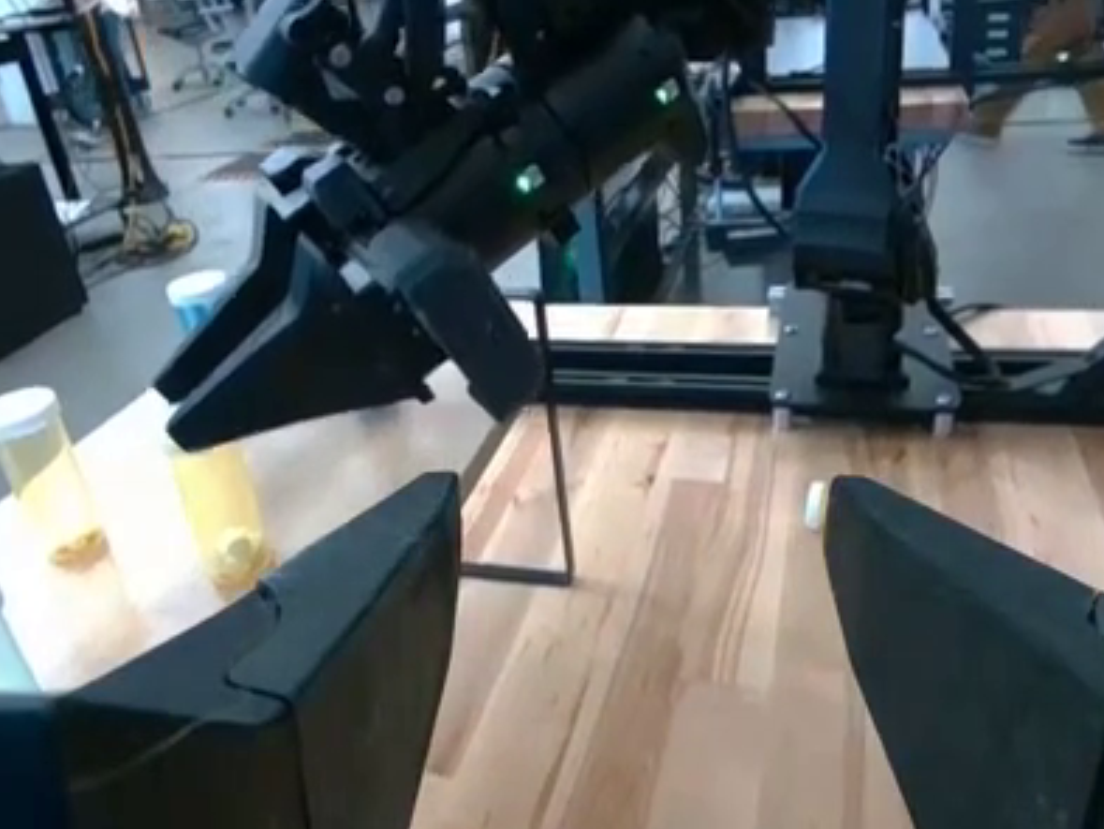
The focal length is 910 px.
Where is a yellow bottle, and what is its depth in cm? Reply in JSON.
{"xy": [21, 425], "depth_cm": 31.5}
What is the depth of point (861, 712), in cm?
41.4
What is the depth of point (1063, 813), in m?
0.065
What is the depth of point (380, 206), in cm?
26.8
